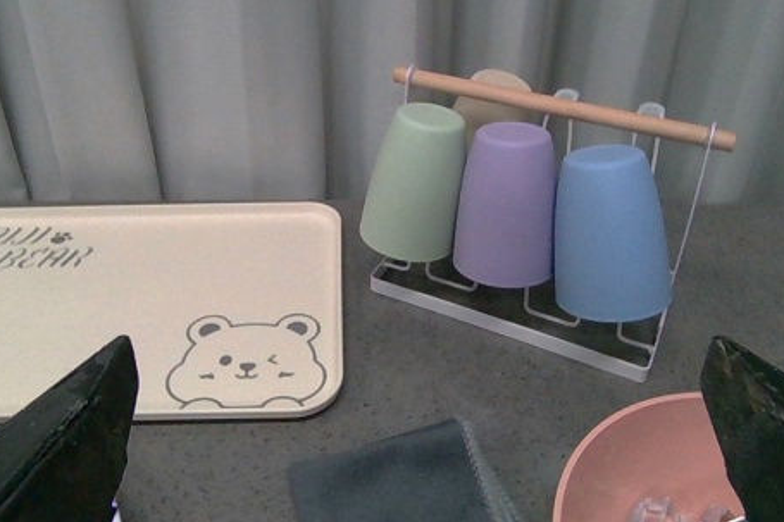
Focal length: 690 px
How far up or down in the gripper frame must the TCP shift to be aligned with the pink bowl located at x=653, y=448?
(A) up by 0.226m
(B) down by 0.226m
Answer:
B
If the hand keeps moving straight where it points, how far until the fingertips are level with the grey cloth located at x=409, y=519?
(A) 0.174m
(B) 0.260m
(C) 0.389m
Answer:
A
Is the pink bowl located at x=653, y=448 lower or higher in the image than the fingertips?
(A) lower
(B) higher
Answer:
A
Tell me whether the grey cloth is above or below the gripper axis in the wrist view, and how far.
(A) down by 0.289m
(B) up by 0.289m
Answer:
A
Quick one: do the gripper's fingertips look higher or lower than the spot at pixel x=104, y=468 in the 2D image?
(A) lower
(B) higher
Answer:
B
